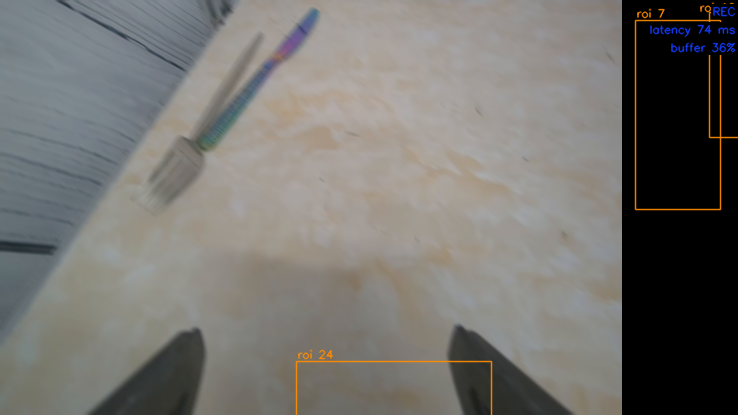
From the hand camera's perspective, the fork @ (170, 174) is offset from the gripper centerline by 0.3 cm up.
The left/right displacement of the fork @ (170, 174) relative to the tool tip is 10.3 cm left.
